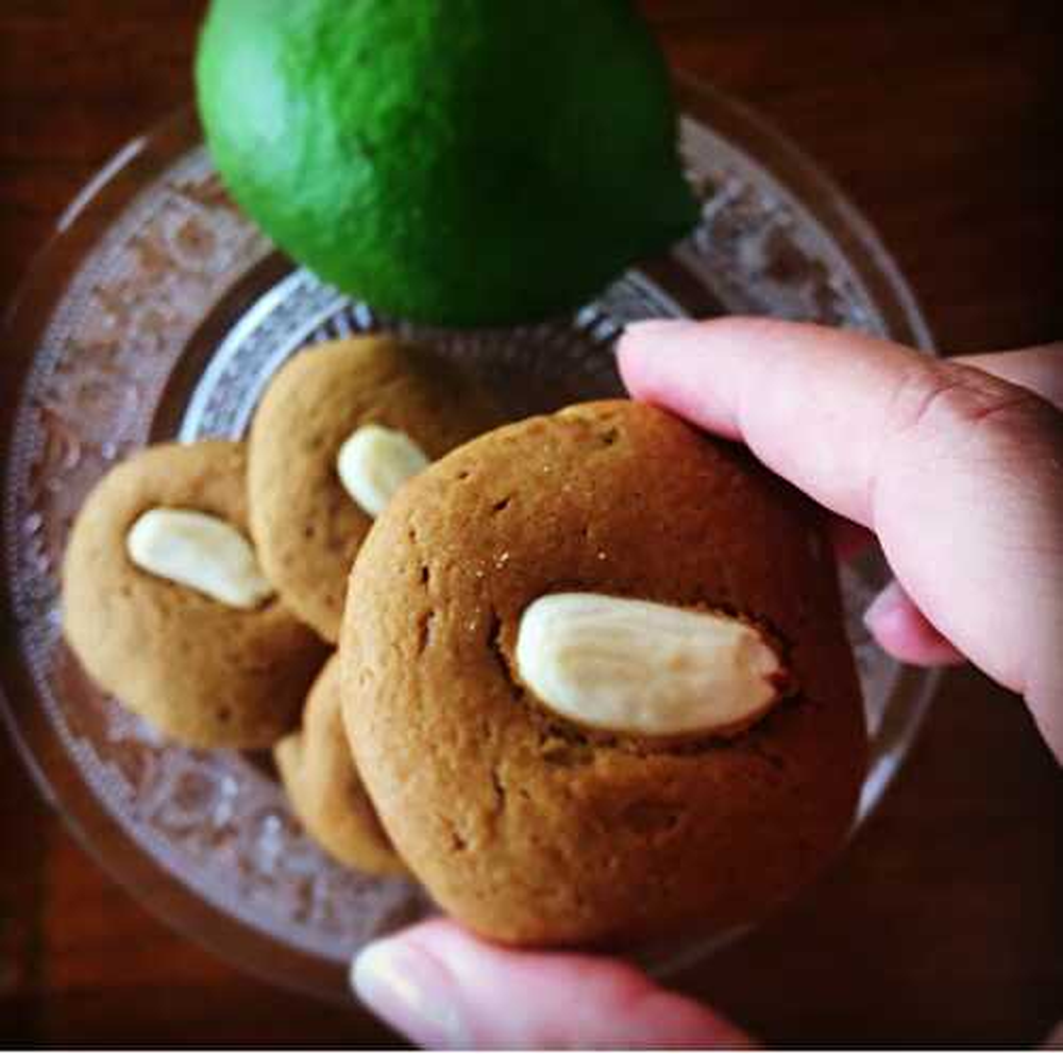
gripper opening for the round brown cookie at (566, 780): 5.1cm
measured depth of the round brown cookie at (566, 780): 20.6cm
